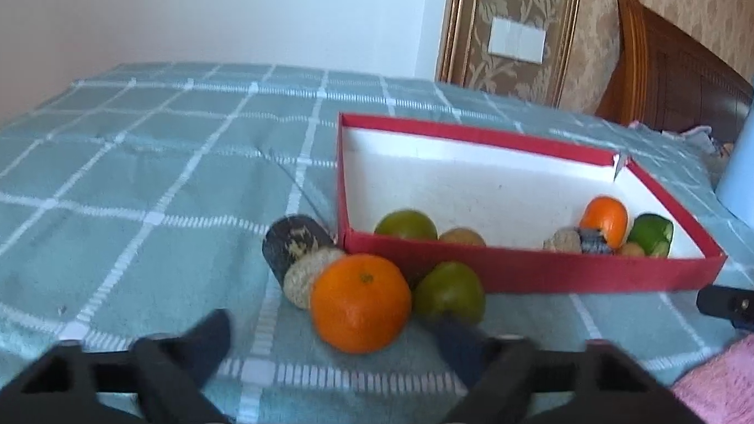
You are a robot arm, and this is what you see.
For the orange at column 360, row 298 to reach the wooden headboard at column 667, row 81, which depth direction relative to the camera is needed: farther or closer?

farther

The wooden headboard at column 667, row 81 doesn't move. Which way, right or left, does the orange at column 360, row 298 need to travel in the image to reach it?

right

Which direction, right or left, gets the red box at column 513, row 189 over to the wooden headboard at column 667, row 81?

right

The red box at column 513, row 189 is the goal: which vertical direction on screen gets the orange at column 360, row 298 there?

up

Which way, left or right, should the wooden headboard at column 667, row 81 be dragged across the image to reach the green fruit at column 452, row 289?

left

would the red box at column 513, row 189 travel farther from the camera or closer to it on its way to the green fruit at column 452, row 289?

closer

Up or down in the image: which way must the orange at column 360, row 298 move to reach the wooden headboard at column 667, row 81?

up

